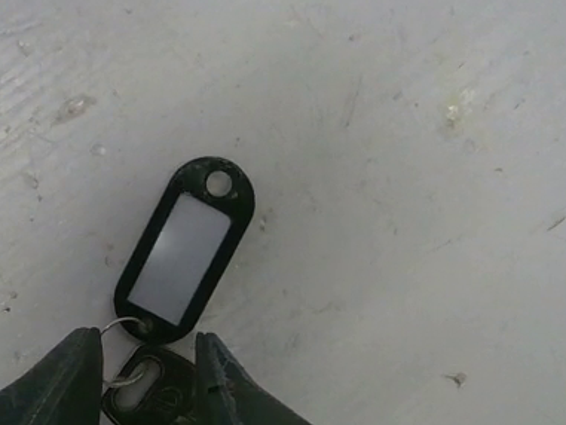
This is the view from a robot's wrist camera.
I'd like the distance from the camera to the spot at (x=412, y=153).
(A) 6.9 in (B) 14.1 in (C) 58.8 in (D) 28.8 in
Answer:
A
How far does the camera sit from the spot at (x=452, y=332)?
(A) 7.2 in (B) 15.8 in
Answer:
A
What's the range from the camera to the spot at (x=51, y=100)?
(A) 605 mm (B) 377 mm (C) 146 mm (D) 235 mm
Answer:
C
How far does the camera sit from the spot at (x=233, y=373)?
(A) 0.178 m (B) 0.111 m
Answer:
B
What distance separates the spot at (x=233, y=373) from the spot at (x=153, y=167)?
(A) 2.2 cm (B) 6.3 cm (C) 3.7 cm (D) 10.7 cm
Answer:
B
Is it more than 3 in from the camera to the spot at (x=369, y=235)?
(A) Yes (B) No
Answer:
A
